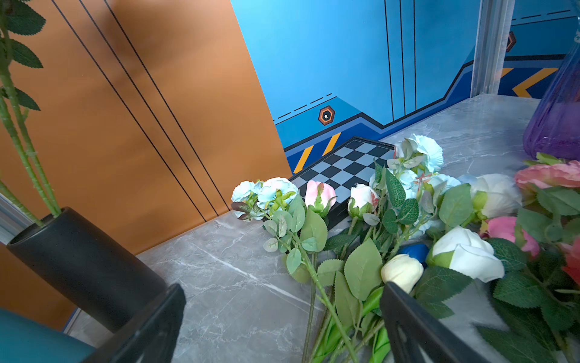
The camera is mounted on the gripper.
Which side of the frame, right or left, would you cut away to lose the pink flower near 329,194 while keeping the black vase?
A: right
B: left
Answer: A
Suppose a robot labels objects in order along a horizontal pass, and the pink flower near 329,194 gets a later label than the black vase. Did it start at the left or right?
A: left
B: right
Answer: A
